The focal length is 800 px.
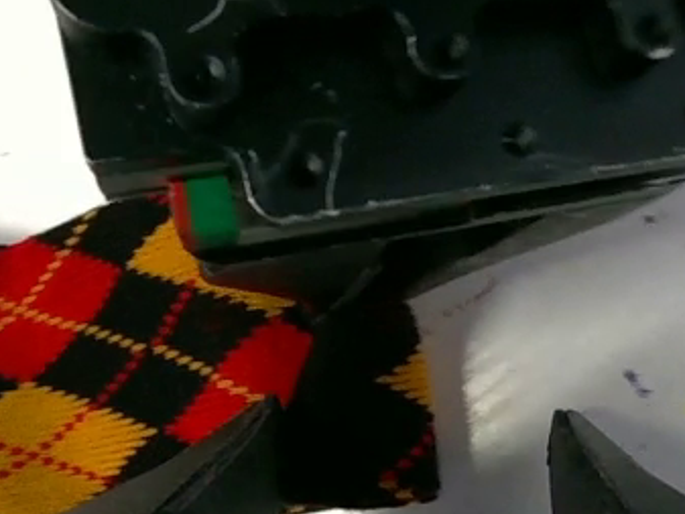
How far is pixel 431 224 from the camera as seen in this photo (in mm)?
86

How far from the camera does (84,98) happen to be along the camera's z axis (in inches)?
2.70

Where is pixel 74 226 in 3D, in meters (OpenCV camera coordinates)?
(-0.061, -0.007, 0.193)

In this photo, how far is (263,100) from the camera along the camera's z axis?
0.071 m

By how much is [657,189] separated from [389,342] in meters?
0.081

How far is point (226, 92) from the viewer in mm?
66

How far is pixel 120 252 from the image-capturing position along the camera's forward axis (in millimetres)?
187

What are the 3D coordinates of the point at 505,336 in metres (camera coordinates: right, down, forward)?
(0.034, 0.017, 0.163)

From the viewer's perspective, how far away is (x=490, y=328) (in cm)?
16.5

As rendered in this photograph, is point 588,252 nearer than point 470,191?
No

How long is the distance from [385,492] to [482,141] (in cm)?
10.2

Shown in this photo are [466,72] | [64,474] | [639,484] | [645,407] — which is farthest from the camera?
[64,474]

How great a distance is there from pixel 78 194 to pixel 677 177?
0.159 meters

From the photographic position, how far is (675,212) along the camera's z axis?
0.510 feet

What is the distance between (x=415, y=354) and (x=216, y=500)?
2.63 inches

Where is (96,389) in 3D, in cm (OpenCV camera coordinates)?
(-5.5, 3.0, 18.6)

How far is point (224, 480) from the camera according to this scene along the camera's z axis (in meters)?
0.110

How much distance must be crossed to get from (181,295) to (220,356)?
0.017 metres

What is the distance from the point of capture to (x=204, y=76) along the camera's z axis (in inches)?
2.60

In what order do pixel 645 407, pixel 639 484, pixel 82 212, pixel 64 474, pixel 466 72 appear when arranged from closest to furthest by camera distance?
1. pixel 466 72
2. pixel 639 484
3. pixel 645 407
4. pixel 64 474
5. pixel 82 212

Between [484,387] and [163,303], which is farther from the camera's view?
[163,303]

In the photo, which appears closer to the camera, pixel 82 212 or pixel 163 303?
pixel 163 303
